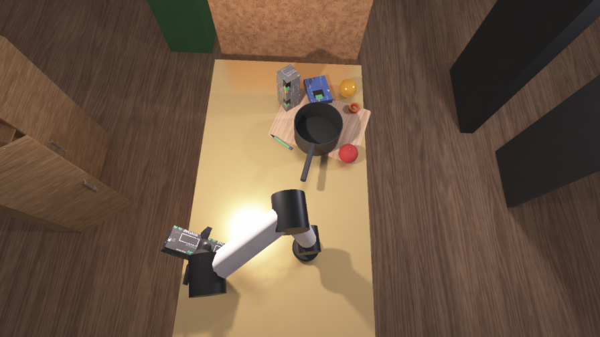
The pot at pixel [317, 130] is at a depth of 1.46 m.
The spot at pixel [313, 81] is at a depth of 1.52 m.
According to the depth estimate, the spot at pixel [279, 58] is 1.81 m from the camera.
